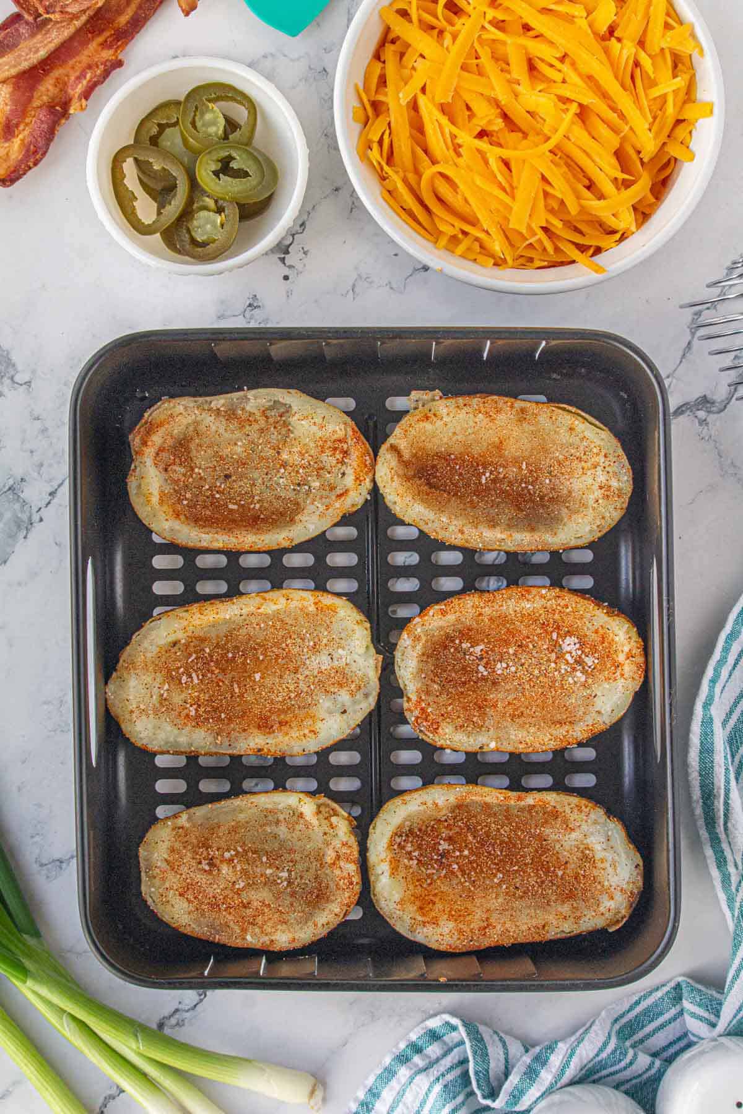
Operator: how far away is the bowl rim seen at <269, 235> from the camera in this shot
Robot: Roughly 0.575 m.
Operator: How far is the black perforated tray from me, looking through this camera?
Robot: Roughly 0.590 m.
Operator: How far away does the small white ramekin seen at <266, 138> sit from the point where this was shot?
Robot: Roughly 0.592 m.
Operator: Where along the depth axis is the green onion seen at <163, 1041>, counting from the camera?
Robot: Roughly 0.596 m.
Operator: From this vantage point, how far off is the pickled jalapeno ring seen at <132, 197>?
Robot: Roughly 0.582 m.
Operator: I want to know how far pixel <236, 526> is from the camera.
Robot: Roughly 0.582 m.
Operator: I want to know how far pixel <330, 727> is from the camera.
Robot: Roughly 0.580 m.
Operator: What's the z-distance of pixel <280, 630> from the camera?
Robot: Roughly 0.583 m.
